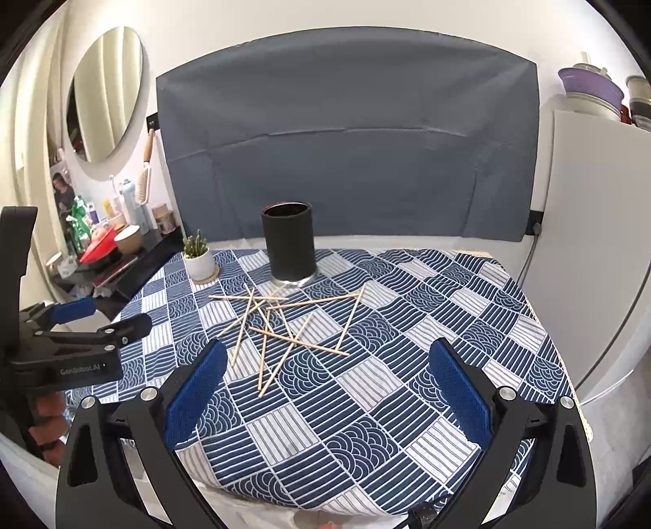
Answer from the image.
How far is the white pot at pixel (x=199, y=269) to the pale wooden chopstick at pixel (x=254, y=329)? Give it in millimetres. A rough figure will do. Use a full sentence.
The vector from the white pot at pixel (x=199, y=269) to the pale wooden chopstick at pixel (x=254, y=329) has a length of 245 mm.
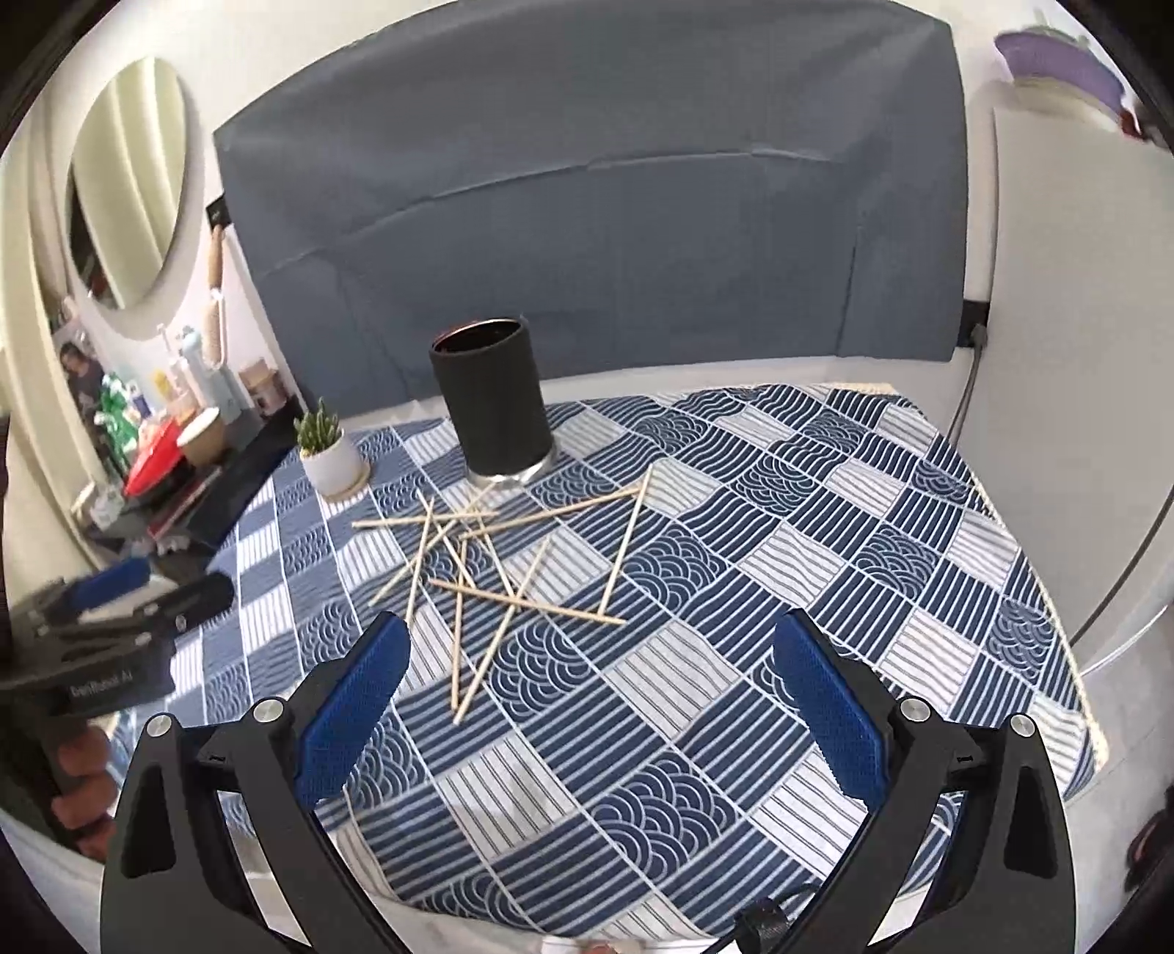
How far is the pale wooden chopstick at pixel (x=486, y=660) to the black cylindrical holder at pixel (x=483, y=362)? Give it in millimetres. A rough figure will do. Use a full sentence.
The vector from the pale wooden chopstick at pixel (x=486, y=660) to the black cylindrical holder at pixel (x=483, y=362) has a length of 268 mm.
